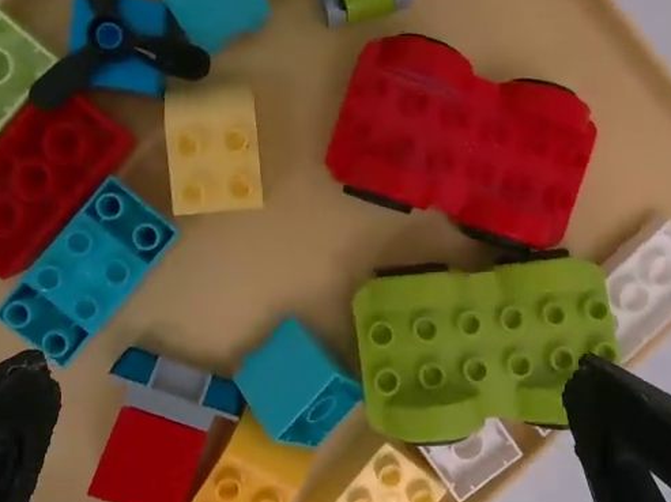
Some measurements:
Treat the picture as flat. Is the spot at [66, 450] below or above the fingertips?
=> below
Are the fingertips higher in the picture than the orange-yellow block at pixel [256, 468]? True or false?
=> true
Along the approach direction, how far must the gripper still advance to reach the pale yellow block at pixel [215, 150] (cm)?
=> 10.4 centimeters
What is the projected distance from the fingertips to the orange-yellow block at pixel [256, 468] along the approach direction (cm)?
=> 5.8 centimeters
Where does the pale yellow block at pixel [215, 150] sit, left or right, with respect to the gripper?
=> left
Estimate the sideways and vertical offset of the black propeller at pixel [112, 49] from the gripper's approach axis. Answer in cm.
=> left: 6.6 centimeters, then up: 3.7 centimeters
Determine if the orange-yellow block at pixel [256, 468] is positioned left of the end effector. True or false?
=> true
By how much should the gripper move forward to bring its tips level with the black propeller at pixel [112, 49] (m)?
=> 0.111 meters
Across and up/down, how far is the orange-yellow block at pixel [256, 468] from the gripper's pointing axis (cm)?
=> left: 1.9 centimeters, then down: 10.3 centimeters
